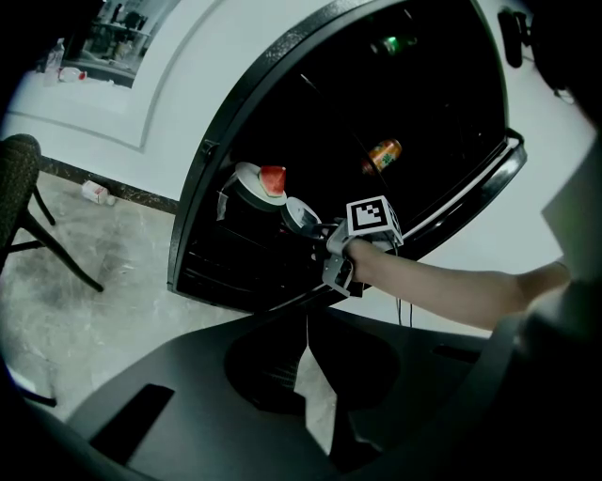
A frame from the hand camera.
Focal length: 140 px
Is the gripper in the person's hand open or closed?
It's hard to tell, because the gripper's tips are lost in the dark area beside the plate and round lid-like object.
Along the viewing direction, how far away is the open fridge seen at (226, 273)? In cm, please.
49.4 cm
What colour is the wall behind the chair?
The wall is white.
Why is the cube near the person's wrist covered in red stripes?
It isn't striped red; the cube is white with a black-and-white square marker pattern on it.
